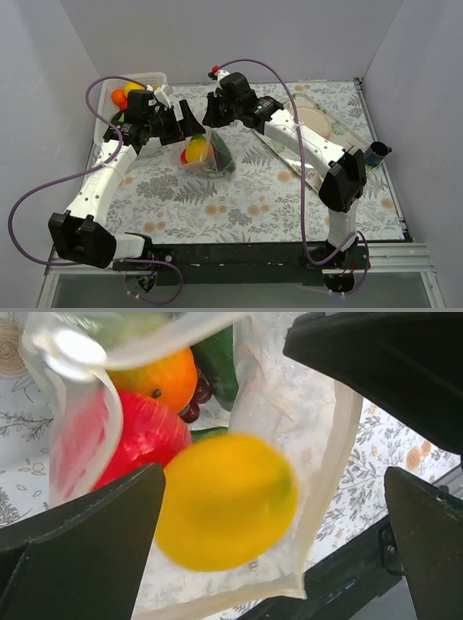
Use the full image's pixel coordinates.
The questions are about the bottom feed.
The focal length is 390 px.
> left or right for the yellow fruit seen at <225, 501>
It's left for the yellow fruit seen at <225, 501>.
